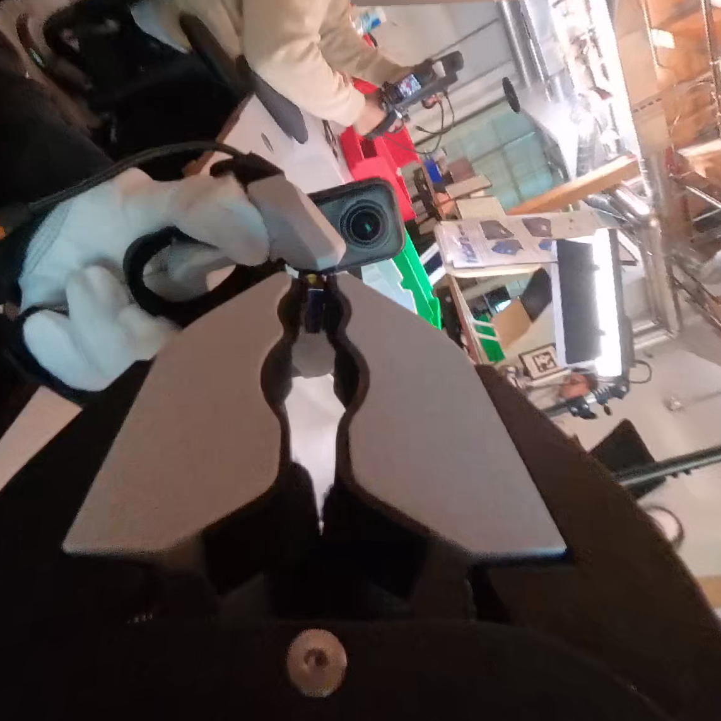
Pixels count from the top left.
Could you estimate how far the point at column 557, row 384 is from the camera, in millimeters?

3932 mm

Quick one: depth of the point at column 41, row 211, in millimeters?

181 mm

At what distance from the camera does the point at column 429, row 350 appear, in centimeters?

10 cm

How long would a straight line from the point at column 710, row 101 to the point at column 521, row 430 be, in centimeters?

625 cm

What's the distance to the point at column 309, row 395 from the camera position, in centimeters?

56 cm

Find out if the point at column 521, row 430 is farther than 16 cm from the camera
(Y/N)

N

